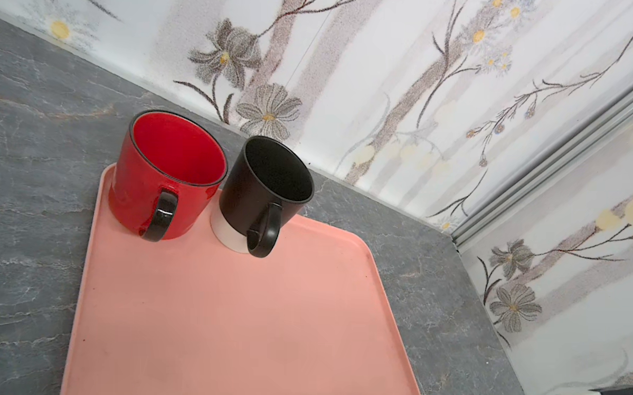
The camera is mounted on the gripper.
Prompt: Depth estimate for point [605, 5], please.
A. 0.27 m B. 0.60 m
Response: B.

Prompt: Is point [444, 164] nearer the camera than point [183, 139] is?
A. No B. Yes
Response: A.

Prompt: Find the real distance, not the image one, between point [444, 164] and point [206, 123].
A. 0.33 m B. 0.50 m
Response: B.

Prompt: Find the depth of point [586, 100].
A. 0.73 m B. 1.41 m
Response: A.

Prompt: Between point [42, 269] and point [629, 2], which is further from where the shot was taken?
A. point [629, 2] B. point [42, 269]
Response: A.

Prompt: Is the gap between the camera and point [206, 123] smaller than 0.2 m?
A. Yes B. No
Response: B.

